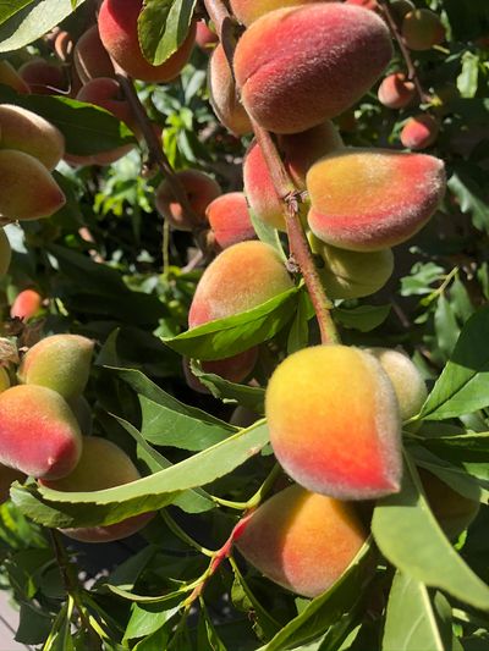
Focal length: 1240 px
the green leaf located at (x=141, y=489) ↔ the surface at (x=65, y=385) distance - 13.8 cm
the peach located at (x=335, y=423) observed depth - 41.3 cm
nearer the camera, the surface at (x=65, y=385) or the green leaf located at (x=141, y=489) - the green leaf located at (x=141, y=489)
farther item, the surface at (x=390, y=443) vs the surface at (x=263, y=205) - the surface at (x=263, y=205)
